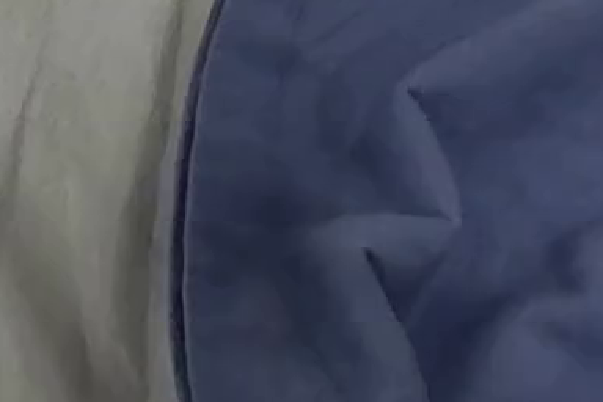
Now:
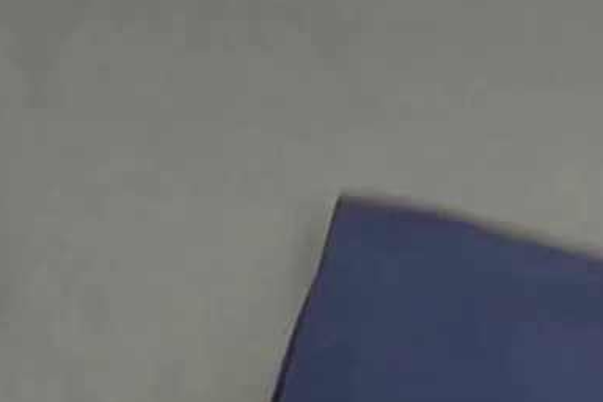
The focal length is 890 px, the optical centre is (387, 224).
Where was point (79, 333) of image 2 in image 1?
out of view
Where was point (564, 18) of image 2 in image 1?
out of view
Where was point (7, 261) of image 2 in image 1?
out of view
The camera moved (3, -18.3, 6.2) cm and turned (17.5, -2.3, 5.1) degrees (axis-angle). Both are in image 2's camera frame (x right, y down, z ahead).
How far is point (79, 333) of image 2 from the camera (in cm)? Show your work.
In image 1: out of view, so can't triangulate
Depth by eye ≈ 31.6 cm
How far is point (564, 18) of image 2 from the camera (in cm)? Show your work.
In image 1: out of view, so can't triangulate
Depth by eye ≈ 52.2 cm
